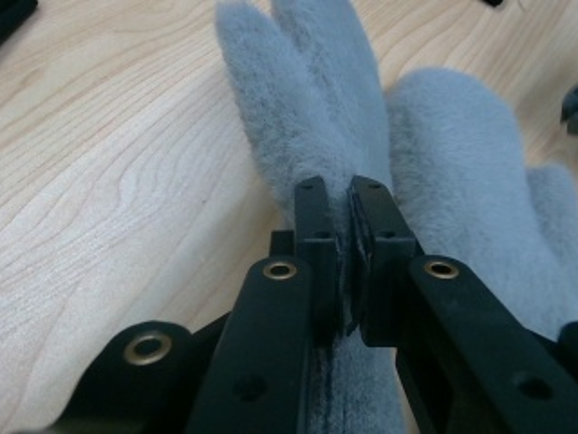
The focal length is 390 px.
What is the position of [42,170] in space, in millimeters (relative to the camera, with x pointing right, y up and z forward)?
(-107, 20, 176)

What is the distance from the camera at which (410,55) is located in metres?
0.259

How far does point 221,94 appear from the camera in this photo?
212mm

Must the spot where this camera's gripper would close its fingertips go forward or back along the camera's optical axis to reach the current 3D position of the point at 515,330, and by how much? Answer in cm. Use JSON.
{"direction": "back", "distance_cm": 5.4}

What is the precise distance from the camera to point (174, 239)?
174 mm

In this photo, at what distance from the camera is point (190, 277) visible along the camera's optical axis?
0.169 metres

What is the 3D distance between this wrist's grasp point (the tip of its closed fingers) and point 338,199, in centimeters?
0.7

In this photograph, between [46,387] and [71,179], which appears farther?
[71,179]

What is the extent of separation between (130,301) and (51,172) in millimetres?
68

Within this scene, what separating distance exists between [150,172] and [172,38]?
8.6 cm

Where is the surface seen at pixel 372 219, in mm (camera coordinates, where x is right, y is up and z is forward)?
(19, -1, 88)

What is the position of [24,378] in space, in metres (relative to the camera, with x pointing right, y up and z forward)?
(-0.093, -0.057, 0.143)

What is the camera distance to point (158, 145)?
0.192 metres

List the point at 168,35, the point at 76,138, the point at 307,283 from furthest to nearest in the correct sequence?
the point at 168,35, the point at 76,138, the point at 307,283

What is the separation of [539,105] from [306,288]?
0.277m

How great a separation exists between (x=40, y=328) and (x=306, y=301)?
0.130m

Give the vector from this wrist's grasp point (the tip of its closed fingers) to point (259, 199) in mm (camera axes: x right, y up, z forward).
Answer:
(-30, 10, 79)

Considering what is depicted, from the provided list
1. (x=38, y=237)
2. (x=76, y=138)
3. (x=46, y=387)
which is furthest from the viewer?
(x=76, y=138)

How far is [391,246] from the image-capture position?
3.16 inches

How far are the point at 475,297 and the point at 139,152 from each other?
6.53 inches

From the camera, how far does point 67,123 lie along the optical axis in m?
0.187

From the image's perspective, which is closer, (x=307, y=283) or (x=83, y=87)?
(x=307, y=283)

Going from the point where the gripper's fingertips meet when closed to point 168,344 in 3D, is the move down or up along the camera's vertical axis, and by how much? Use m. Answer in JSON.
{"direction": "down", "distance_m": 0.018}

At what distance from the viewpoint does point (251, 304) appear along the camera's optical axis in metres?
0.066

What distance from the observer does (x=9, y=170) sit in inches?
6.81

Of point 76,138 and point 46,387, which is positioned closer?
point 46,387

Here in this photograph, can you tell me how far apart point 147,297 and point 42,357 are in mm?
40
